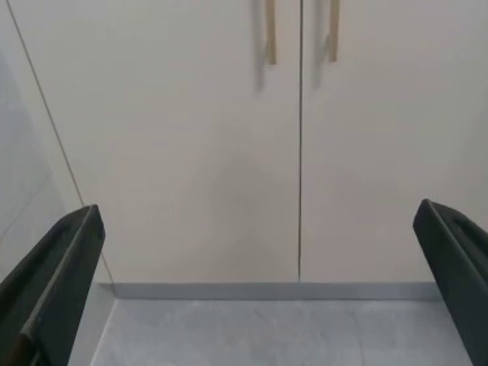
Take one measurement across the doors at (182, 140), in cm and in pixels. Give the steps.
True span ~ 40.5 cm
Edge pixels: (60, 140), (299, 140)
Span in pixels = 299 - 60 = 239 px
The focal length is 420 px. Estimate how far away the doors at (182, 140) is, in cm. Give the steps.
Depth = focal length * true span / span in pixels = 420 * 40.5 / 239 = 71.2 cm
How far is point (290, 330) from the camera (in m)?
0.948
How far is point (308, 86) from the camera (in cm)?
63.8
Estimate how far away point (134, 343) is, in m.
0.953
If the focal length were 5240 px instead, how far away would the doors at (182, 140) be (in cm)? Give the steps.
Depth = focal length * true span / span in pixels = 5240 * 40.5 / 239 = 887.9 cm
